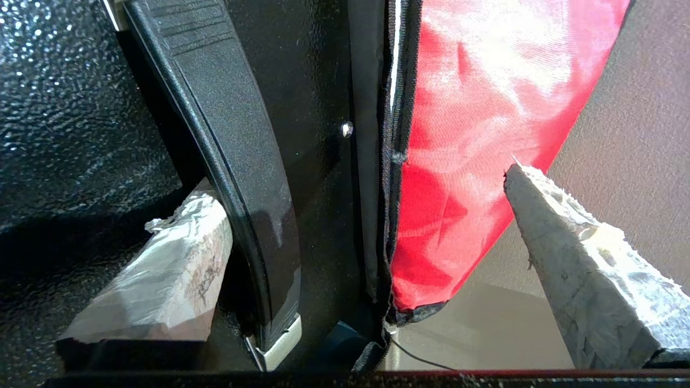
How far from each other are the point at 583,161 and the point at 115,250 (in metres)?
0.356

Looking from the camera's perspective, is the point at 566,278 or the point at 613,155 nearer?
the point at 566,278

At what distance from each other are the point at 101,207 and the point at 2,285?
1.01 inches

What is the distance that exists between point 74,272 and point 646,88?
14.23 inches

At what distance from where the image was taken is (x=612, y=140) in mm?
291

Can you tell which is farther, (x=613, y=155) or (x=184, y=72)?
(x=613, y=155)

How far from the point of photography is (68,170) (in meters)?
0.082

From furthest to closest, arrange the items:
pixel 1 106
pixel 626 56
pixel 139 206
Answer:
pixel 626 56 > pixel 139 206 > pixel 1 106

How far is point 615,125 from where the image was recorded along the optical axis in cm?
28.6

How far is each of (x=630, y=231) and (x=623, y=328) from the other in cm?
31.4

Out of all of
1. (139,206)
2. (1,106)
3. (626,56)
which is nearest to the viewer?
(1,106)

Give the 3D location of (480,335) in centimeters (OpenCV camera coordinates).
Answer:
(18.6, 19.7, 48.4)

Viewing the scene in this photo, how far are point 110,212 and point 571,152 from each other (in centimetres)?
35.1

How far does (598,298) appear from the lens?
0.247 feet

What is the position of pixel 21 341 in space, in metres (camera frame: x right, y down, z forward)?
(-0.082, 0.037, 0.087)

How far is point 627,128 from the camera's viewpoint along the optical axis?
0.922 ft

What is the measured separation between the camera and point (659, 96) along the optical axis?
26.0 cm

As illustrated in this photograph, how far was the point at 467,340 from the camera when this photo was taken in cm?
50.7

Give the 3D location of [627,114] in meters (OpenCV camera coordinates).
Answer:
(0.225, -0.065, 0.277)

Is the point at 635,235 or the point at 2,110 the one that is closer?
the point at 2,110

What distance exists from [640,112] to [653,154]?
0.119ft

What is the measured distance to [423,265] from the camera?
0.826ft

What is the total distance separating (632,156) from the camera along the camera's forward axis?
0.941 ft
